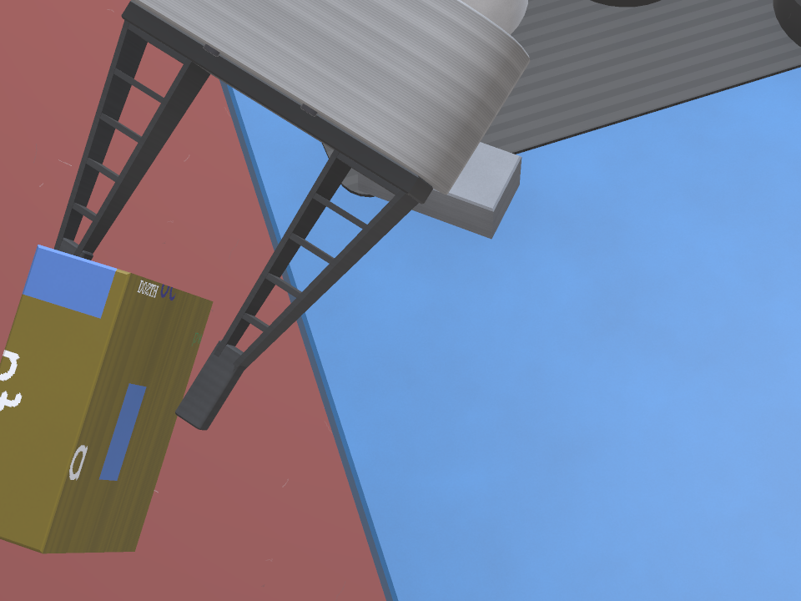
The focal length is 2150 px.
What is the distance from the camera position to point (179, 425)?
1.676 metres

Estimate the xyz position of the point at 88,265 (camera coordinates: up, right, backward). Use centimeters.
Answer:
(1.0, -8.6, -59.1)

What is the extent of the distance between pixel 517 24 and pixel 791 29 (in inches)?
5.52

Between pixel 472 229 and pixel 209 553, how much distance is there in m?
0.641

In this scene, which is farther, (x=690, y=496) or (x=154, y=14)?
(x=690, y=496)

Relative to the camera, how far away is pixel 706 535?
3.160 feet

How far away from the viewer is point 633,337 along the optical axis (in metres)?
1.019

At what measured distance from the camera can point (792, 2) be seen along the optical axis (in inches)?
42.90

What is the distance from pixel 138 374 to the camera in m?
0.617

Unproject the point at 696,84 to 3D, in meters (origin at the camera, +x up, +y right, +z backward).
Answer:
(0.110, 0.151, -1.097)

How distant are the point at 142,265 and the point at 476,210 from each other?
2.516ft

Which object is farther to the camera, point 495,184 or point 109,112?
point 495,184

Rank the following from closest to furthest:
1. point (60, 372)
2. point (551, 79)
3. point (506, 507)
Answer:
point (60, 372)
point (506, 507)
point (551, 79)

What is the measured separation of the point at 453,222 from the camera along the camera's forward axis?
1047mm

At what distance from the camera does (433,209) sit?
3.430 ft

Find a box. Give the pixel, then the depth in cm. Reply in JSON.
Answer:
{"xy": [90, 401], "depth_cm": 58.8}

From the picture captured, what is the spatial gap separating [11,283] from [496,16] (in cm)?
76.3

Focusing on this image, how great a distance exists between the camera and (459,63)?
589 mm
